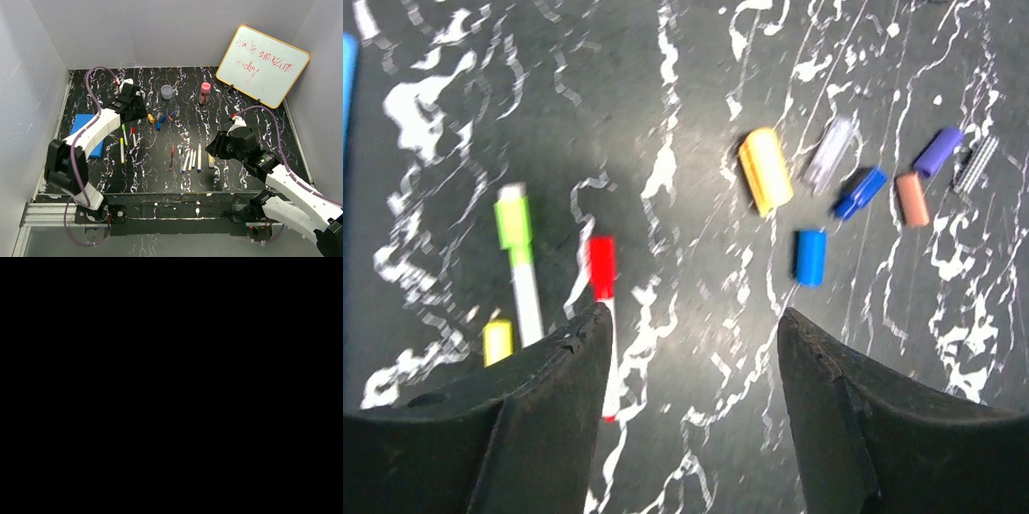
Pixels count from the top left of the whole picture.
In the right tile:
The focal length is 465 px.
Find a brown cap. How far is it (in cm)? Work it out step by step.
Location: (911, 200)
Endpoints: (905, 174), (919, 226)
Size in pixels = sqrt((919 - 905)^2 + (226 - 174)^2) = 54 px
Physical size ≈ 3.2 cm
Depth = focal length * physical size / size in pixels = 465 * 3.2 / 54 = 27.6 cm
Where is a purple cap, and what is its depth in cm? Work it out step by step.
Location: (936, 150)
Endpoints: (919, 174), (957, 127)
Size in pixels = sqrt((957 - 919)^2 + (174 - 127)^2) = 60 px
Physical size ≈ 3.5 cm
Depth = focal length * physical size / size in pixels = 465 * 3.5 / 60 = 27.1 cm
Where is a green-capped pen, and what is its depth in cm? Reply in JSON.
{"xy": [517, 259], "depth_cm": 23.9}
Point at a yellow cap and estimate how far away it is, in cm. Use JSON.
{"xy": [765, 170], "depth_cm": 24.2}
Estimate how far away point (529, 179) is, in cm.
24.3
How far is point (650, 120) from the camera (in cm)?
24.8
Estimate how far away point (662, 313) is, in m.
0.266
